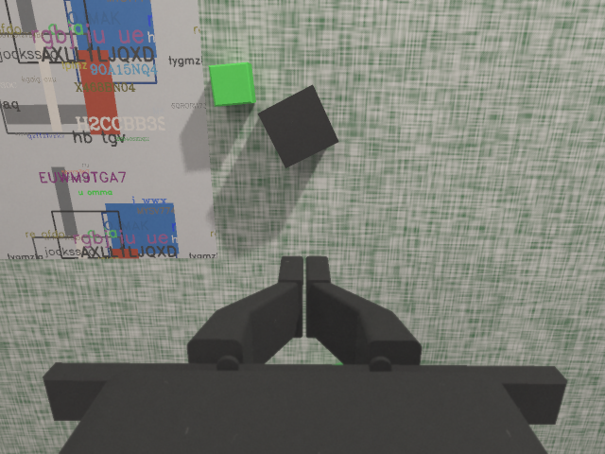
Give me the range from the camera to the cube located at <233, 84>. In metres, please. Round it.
The camera is 0.29 m from the cube located at <233, 84>.
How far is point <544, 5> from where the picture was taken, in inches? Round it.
I'd say 12 in.
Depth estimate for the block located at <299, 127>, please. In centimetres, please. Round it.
28 cm or so.
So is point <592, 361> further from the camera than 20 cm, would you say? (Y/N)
Y.
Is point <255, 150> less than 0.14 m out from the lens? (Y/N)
N.
